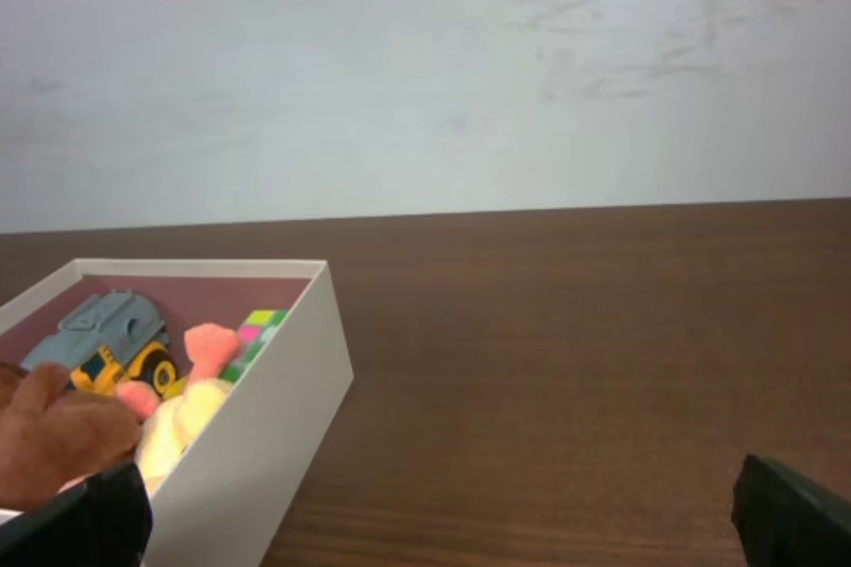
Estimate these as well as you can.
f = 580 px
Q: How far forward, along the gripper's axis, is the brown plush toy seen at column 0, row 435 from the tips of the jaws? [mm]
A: Approx. 144mm
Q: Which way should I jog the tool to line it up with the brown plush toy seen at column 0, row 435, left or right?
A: Left
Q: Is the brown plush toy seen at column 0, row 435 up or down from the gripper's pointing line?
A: Down
